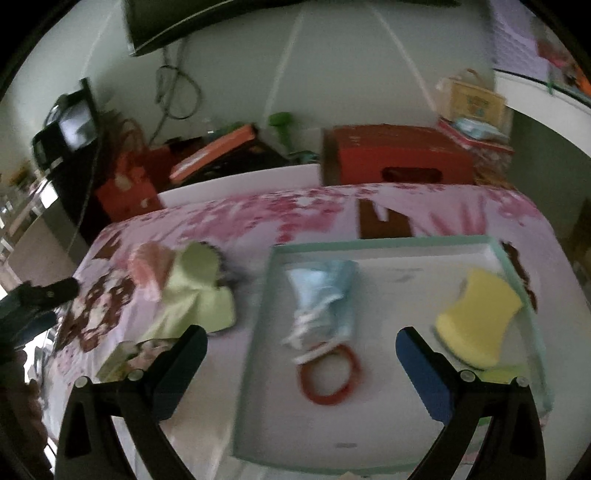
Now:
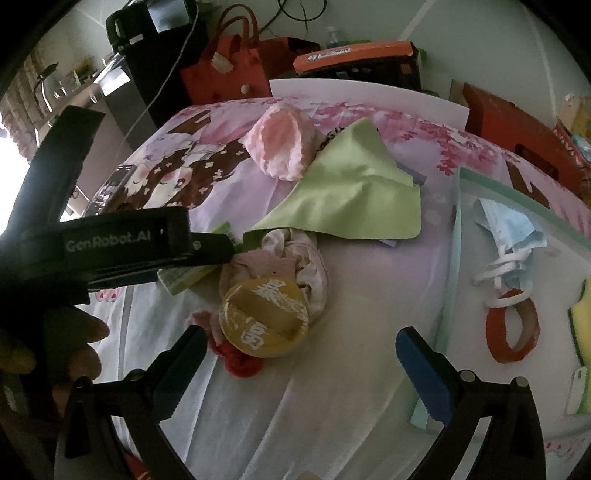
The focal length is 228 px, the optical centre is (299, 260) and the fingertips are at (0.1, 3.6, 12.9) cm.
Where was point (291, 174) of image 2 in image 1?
[157, 297]
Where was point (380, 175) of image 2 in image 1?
[200, 289]
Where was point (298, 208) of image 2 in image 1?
[160, 323]
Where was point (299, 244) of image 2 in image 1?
[160, 348]
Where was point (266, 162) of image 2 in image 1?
[143, 290]
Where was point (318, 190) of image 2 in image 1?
[174, 304]
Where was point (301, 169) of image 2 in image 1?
[160, 293]
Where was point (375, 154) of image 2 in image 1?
[193, 274]
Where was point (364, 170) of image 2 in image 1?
[189, 287]
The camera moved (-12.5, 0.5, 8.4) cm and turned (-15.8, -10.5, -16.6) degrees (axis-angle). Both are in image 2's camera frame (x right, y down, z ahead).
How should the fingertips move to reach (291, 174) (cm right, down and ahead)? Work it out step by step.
In image 1: (157, 297)
Lens distortion: too large to triangulate
Depth by eye ≈ 19.3 cm
Right of the camera ≈ -0.7 cm
Down from the camera ≈ -7.7 cm
Offset = (right, down, depth) − fingertips = (-0.7, -7.7, 19.3) − (0.1, 3.6, 12.9) = (-0.8, -11.3, 6.4) cm
Would closing now pinch that exact spot? no
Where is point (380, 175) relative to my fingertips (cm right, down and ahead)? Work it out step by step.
In image 1: (200, 289)
Lens distortion: too large to triangulate
Depth by eye ≈ 16.0 cm
Right of the camera ≈ 6.3 cm
Down from the camera ≈ -6.6 cm
Offset = (right, down, depth) − fingertips = (6.3, -6.6, 16.0) − (0.1, 3.6, 12.9) = (6.2, -10.2, 3.1) cm
Would closing now pinch that exact spot? no
